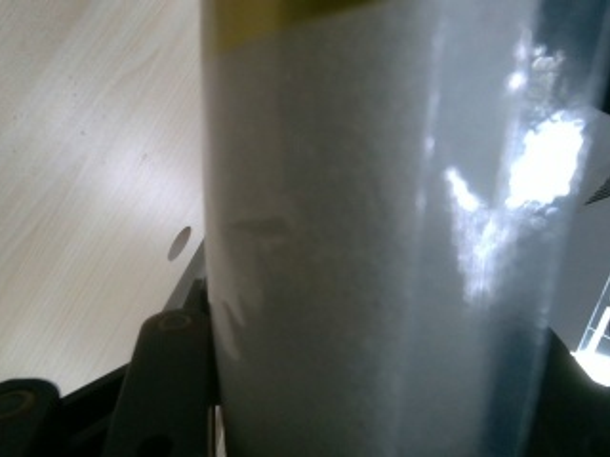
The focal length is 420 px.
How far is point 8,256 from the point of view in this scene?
0.24m

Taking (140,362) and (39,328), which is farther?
(39,328)

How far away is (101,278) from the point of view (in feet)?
1.20

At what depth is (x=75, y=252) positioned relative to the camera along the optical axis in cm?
30.2

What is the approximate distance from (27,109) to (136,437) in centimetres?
20.7

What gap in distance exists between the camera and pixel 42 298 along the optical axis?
0.953 ft

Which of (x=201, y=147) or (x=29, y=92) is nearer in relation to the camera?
(x=29, y=92)

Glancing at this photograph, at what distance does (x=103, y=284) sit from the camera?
373 mm

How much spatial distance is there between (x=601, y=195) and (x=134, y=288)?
9.464ft

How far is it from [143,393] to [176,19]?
0.943 feet

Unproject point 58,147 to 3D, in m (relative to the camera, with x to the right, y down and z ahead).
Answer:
(-0.143, -0.047, 0.232)

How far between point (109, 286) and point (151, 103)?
0.612 ft

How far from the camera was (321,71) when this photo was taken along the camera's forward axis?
0.05 meters

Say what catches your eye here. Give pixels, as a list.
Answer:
- bag [374,237]

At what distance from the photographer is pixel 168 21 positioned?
0.27 meters

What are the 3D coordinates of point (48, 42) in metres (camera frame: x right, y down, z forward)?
(-0.124, -0.090, 0.192)

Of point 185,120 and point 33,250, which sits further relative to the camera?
point 185,120

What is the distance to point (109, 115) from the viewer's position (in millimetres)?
263
